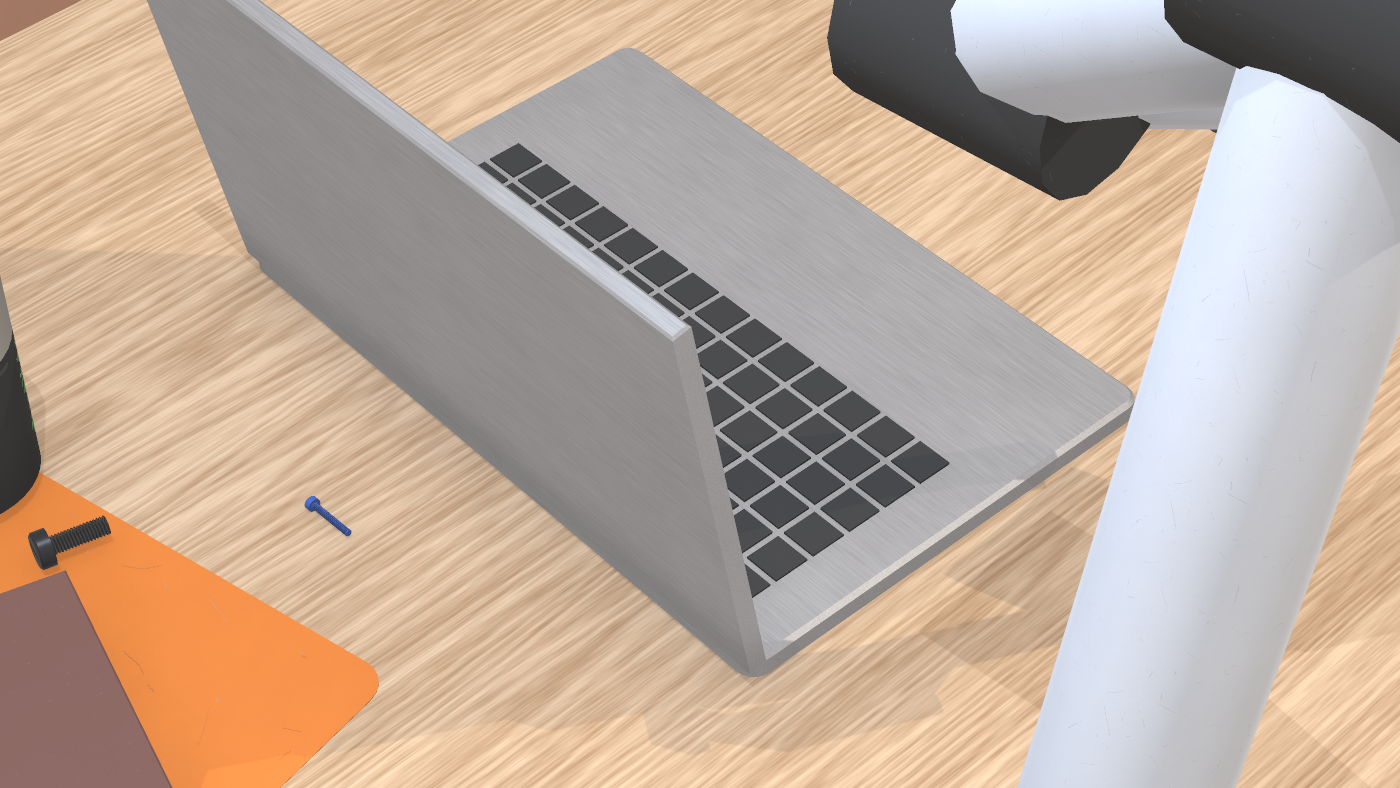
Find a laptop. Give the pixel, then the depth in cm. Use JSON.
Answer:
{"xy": [600, 379], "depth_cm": 95.9}

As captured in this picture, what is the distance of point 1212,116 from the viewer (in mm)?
805

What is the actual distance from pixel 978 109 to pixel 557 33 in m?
0.583

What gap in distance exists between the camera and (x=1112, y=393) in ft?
3.720

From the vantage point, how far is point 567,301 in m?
0.936

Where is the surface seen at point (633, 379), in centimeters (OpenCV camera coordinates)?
(-2.2, -0.5, 93.4)

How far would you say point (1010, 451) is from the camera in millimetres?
1110

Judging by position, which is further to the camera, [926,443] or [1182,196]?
[1182,196]

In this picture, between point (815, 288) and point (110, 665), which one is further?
point (815, 288)

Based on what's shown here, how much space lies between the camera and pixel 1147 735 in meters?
0.688

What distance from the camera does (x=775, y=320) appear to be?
45.84 inches

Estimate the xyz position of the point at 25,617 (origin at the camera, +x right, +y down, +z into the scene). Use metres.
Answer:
(-0.245, 0.081, 1.036)

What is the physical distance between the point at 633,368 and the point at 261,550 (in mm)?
228

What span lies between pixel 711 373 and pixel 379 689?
0.196m

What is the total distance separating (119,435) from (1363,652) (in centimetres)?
48.9

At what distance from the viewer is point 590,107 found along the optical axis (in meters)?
1.265

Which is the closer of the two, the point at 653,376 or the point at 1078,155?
the point at 1078,155

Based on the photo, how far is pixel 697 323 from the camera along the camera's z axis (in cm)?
116.2
